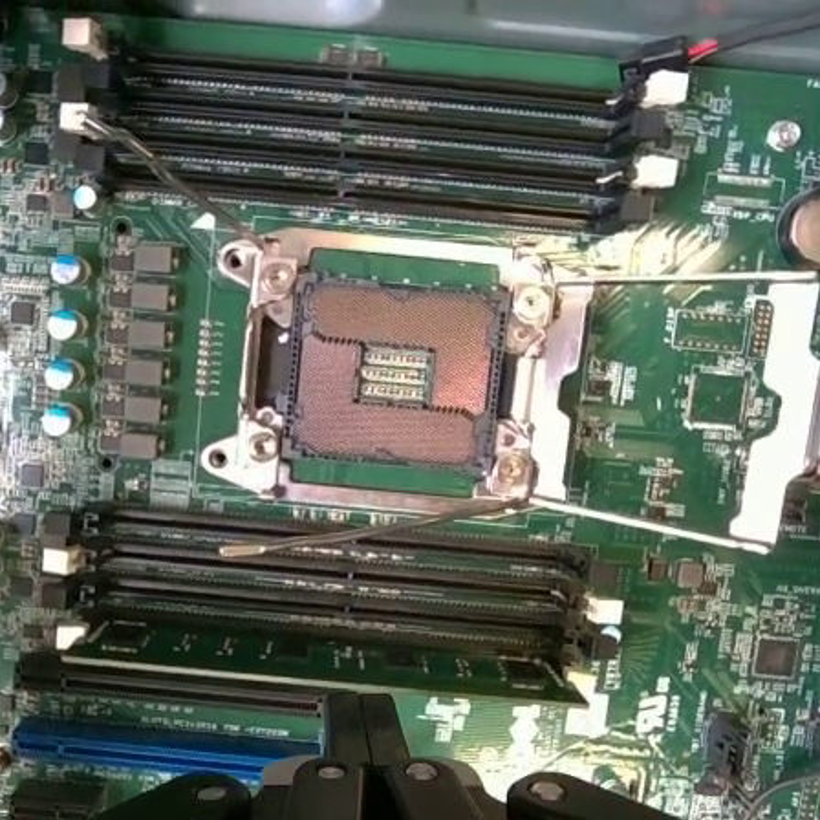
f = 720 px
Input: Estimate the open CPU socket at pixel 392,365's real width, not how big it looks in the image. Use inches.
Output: 3.4 inches
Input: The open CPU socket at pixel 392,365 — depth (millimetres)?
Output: 204 millimetres
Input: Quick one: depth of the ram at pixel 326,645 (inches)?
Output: 8.0 inches
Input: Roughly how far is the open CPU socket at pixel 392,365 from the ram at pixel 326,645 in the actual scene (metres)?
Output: 0.081 metres
